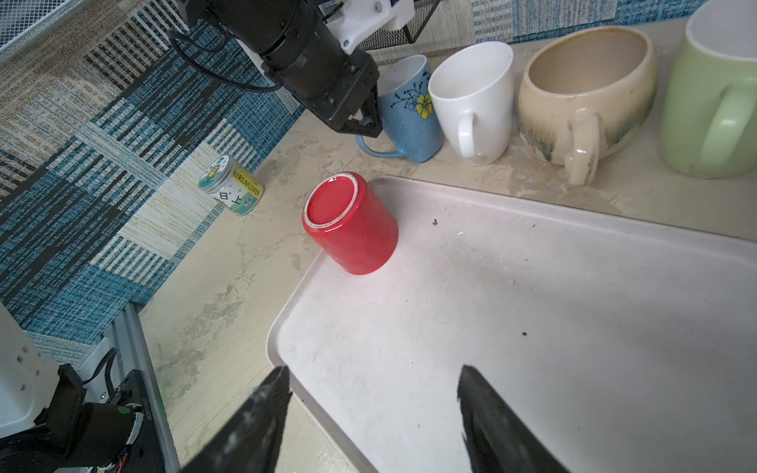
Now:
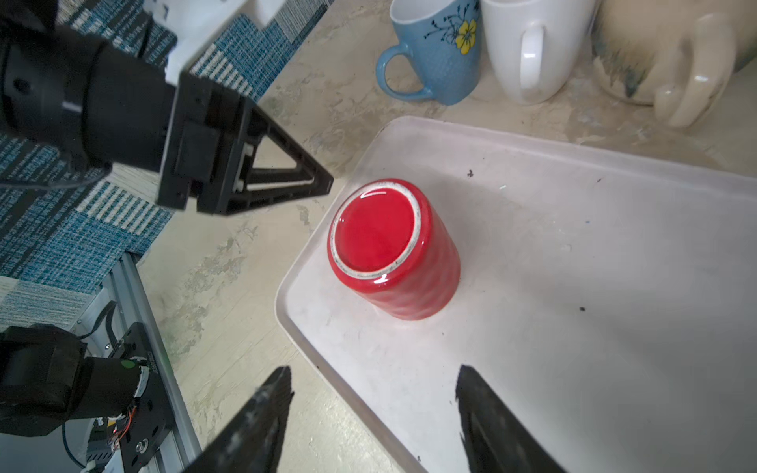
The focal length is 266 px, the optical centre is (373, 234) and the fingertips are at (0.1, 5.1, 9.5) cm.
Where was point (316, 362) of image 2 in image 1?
[301, 396]
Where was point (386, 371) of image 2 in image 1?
[363, 401]
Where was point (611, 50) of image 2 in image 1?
[527, 128]
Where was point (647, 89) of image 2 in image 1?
[558, 156]
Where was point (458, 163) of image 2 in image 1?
[425, 214]
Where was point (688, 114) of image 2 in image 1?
[579, 176]
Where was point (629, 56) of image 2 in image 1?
[539, 133]
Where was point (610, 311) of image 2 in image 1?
[545, 334]
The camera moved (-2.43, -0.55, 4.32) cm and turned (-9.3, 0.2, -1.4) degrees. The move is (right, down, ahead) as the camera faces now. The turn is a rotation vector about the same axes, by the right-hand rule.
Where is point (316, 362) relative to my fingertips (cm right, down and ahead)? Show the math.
Same point in image 1: (301, 396)
Lens distortion: small, but non-square pixels can throw off triangulation
Depth by eye ~ 25.2 cm
Right of the camera ~ -5.5 cm
Down from the camera ~ 11.3 cm
From the fingertips = (right, down, depth) - fingertips = (-5.5, 11.3, 25.2) - (0.1, 5.1, 9.5) = (-5.6, 6.2, 15.7) cm
Between the fingers? no
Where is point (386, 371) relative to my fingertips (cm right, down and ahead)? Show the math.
Same point in image 1: (363, 401)
Lens distortion: small
Corrected for the turn = (363, 401) rotated by (9.3, -0.2, 1.4) degrees = (360, 346)
Shift in x = 360 - 386 = -26 px
Pixels from centre = 360 - 373 = -13 px
Depth = (focal length * move right - pixels from centre * move ahead) / shift = (266 * (-2.43) - (-13) * 4.32) / (-26) = (-646.38 - (-56.16)) / (-26) = -590.22 / (-26) = 22.7 cm
Right of the camera ~ 1.0 cm
Down from the camera ~ 10.9 cm
From the fingertips = (right, down, depth) - fingertips = (1.0, 10.9, 22.7) - (0.1, 5.1, 9.5) = (0.9, 5.8, 13.2) cm
Between the fingers? no
